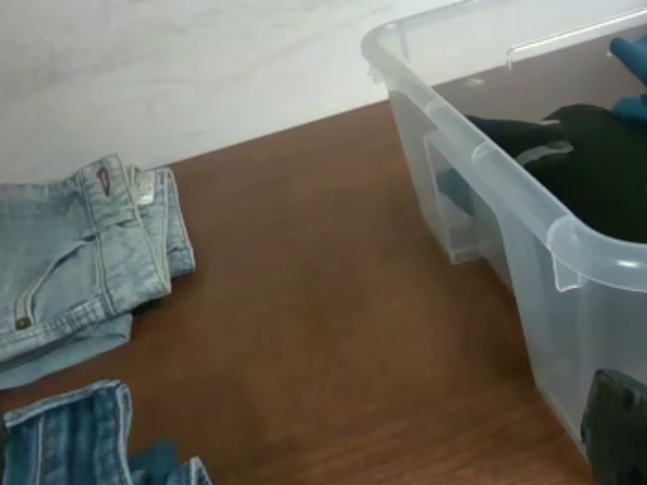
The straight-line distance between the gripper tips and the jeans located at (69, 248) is 41.9 centimeters.
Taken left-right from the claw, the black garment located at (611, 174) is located 15.6 centimeters to the right.
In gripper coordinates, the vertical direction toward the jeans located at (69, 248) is down.
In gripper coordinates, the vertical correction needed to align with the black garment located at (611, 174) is 5.0 centimeters down.
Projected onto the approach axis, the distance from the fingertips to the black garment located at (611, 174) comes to 20.0 centimeters.
